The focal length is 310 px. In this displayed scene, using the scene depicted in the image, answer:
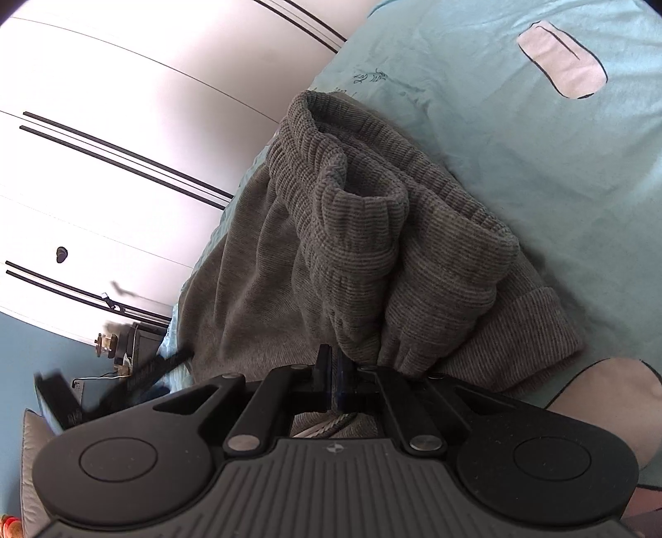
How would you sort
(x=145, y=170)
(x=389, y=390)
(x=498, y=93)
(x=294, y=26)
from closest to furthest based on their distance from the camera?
(x=389, y=390)
(x=498, y=93)
(x=294, y=26)
(x=145, y=170)

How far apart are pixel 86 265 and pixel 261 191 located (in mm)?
1472

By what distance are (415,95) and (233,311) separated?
7.94 inches

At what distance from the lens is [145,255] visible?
1.226 meters

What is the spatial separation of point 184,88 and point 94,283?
102.7cm

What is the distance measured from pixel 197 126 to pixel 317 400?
1182 mm

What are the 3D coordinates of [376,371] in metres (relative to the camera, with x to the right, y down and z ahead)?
(0.013, 0.028, 0.096)

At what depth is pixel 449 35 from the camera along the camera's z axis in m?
0.174

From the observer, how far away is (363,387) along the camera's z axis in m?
0.092

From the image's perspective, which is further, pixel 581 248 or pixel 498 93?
pixel 498 93

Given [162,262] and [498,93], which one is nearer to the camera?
[498,93]

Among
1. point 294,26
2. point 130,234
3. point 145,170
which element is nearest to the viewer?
point 294,26

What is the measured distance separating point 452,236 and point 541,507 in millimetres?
71

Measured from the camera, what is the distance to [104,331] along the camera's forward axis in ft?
4.433

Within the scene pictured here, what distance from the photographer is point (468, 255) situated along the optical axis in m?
0.081

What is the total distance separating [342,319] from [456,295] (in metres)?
0.038

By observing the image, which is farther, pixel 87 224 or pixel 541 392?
pixel 87 224

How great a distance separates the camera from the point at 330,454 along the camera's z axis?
0.053 metres

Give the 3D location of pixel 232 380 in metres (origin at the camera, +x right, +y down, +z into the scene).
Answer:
(-0.031, 0.029, 0.085)

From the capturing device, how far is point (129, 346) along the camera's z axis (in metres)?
1.291

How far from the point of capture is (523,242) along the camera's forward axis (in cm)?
11.2

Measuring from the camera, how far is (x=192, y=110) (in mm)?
912

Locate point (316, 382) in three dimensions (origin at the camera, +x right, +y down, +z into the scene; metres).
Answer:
(-0.006, 0.031, 0.092)
